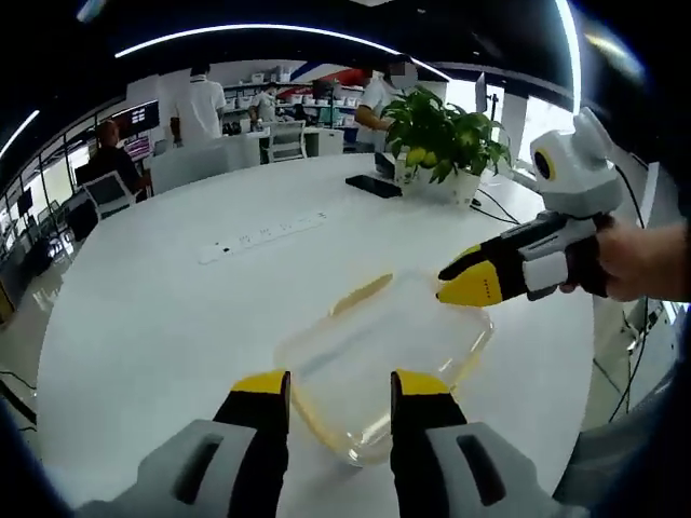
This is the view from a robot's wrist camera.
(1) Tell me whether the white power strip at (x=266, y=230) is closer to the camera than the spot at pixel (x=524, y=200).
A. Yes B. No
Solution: A
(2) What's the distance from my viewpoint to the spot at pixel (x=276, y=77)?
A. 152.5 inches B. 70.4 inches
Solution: A
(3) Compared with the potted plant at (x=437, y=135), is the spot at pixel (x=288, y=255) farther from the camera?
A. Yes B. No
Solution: B
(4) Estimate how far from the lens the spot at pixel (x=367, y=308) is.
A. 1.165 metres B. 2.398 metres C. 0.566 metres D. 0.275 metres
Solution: D
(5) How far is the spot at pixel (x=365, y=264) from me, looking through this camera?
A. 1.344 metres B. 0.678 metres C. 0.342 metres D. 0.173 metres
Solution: C
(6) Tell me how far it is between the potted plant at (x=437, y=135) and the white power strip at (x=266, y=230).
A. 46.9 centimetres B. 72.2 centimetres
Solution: A
